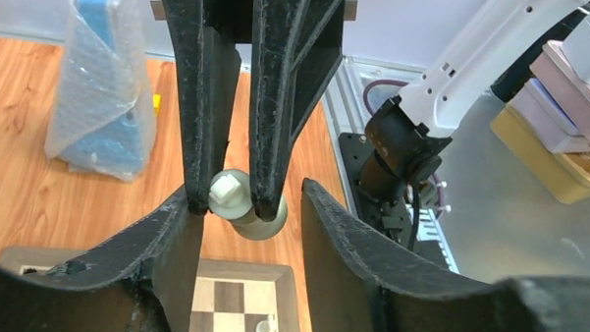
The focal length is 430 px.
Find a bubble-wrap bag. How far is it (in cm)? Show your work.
Pixel: (103, 123)
Opposite edges: (61, 65), (148, 78)
Apparent size = √((148 − 61)² + (78 − 65)²) = 88 px
Actual size ≈ 8.8 cm
Distance = focal length × actual size ÷ apparent size = 430 × 8.8 ÷ 88 = 43.0 cm
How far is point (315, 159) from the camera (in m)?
0.605
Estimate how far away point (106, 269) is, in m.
0.072
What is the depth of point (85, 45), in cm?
40.9
